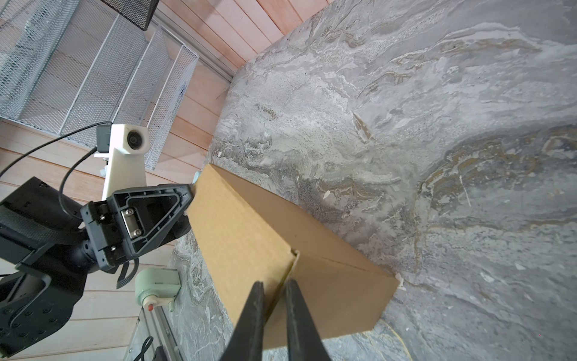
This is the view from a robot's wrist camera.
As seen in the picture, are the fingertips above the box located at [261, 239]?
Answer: No
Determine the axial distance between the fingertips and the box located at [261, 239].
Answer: Around 0.02 m
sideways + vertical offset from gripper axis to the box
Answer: 0.01 m to the left / 0.01 m up
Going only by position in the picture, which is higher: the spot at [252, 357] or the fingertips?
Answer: The fingertips
